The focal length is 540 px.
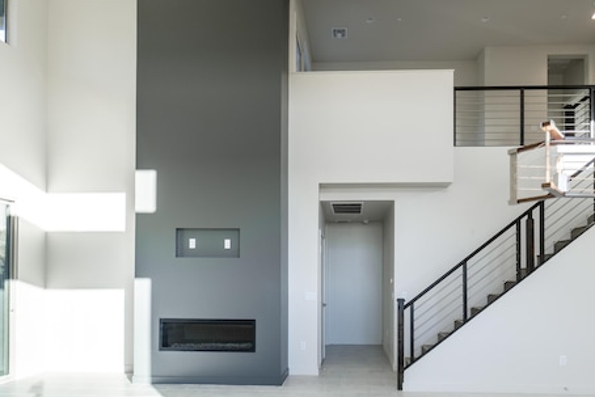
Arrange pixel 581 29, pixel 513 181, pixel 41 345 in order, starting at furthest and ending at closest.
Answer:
pixel 581 29 > pixel 41 345 > pixel 513 181

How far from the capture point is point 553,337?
625 cm

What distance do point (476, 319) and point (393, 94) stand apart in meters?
3.02

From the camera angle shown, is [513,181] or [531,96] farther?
[531,96]

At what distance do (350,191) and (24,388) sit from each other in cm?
464

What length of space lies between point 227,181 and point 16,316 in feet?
10.7

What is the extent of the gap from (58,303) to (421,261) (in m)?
4.99

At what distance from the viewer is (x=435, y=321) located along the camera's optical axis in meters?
7.29

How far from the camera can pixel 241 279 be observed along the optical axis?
6.66m

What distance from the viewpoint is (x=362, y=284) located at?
9.42m

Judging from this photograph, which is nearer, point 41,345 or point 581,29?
point 41,345

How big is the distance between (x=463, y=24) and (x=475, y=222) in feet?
13.7

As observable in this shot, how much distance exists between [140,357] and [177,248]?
53.9 inches

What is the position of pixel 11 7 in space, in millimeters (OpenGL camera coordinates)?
(-3688, 2481, -7207)

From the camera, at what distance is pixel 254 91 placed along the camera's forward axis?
6.70 m

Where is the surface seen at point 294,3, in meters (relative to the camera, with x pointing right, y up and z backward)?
(-0.04, 2.77, -7.59)

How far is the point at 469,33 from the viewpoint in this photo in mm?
9844

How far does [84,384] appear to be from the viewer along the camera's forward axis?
6862 millimetres

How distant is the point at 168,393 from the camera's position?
6303mm

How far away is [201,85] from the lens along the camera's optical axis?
268 inches

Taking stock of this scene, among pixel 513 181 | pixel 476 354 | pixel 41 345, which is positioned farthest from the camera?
pixel 41 345

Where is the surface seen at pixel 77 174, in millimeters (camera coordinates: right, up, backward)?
(-3021, 333, -7714)
